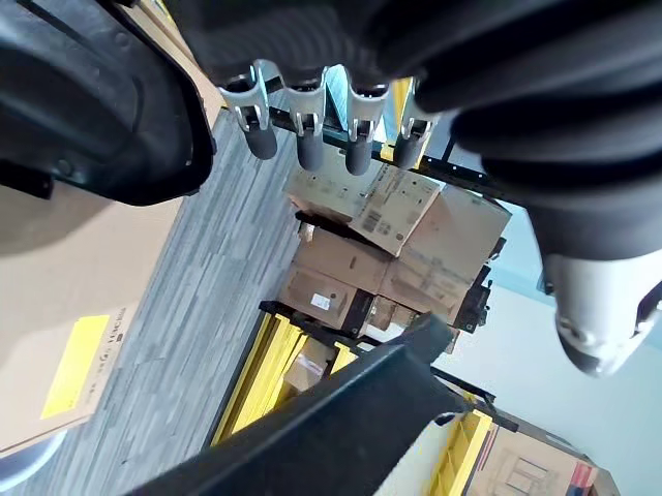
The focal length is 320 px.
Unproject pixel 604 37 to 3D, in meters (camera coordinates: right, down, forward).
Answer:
(0.030, -0.026, 0.036)

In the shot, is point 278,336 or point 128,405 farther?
point 278,336

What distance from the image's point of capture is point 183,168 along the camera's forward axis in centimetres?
30.8

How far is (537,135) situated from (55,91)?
256mm

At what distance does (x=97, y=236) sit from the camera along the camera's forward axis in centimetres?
27.8

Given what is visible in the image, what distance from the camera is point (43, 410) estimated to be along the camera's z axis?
300 millimetres

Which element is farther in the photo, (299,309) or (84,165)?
(299,309)

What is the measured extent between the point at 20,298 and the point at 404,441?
0.303 metres

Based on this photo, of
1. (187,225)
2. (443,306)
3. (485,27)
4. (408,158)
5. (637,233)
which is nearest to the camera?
(485,27)

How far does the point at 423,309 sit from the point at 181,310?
1.138 m

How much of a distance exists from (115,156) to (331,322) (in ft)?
5.049

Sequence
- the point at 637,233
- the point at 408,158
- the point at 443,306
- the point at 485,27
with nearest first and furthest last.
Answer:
the point at 485,27 < the point at 637,233 < the point at 408,158 < the point at 443,306

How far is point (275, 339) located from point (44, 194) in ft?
5.163

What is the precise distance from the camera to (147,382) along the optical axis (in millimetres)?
1232

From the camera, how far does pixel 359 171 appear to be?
17.3cm

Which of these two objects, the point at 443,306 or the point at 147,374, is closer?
the point at 147,374

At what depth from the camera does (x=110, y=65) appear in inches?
8.12

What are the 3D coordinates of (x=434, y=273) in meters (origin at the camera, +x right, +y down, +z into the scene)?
(0.412, 0.025, 1.349)

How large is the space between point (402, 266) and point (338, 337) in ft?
1.678

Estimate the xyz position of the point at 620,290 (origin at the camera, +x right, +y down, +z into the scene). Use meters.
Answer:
(0.115, 0.010, 0.130)

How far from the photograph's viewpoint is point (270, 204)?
1.459 meters

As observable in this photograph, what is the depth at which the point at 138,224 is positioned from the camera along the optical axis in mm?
309

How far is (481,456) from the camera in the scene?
4.837ft
